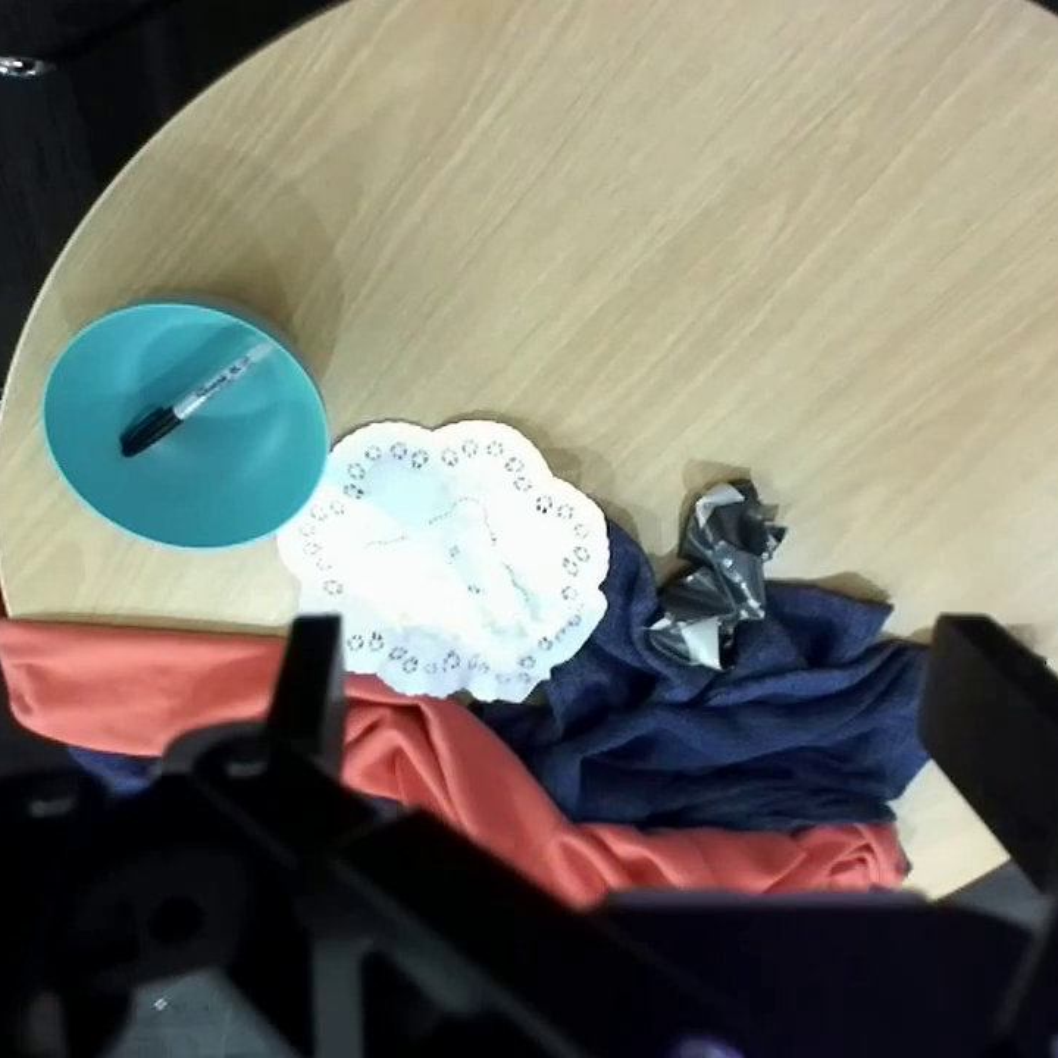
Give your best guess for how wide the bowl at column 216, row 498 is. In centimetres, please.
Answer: 17.2 centimetres.
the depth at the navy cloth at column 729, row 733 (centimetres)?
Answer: 83.8 centimetres.
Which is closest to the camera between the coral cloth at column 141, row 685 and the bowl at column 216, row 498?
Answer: The bowl.
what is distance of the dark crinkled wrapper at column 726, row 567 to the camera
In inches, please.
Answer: 29.9 inches.
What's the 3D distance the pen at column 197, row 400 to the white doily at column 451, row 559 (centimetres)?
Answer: 22.4 centimetres.
